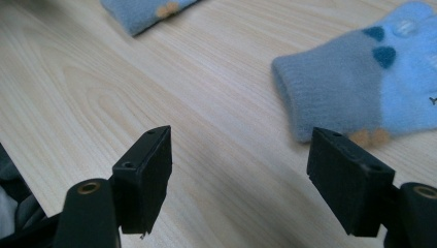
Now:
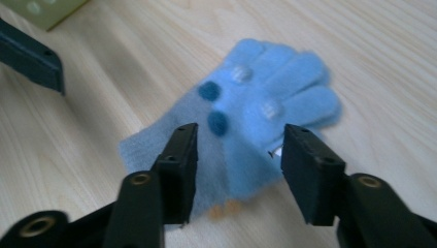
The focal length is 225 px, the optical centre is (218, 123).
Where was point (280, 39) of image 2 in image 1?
out of view
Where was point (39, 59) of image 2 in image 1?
moved
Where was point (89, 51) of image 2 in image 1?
out of view
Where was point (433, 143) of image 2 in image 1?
out of view
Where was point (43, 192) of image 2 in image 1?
[27, 49]
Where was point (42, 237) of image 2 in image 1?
on the gripper
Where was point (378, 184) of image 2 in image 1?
on the gripper
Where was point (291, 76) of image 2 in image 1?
out of view
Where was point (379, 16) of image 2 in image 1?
out of view
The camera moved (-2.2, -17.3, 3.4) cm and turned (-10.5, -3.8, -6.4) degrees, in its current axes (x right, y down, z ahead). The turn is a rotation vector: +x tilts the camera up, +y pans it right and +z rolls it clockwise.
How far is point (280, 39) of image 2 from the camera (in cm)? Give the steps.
Match in image 1: out of view, so can't triangulate
Depth by eye ≈ 16.3 cm
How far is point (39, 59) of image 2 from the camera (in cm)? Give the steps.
Match in image 1: it moved, so can't triangulate
Depth by eye ≈ 11.0 cm
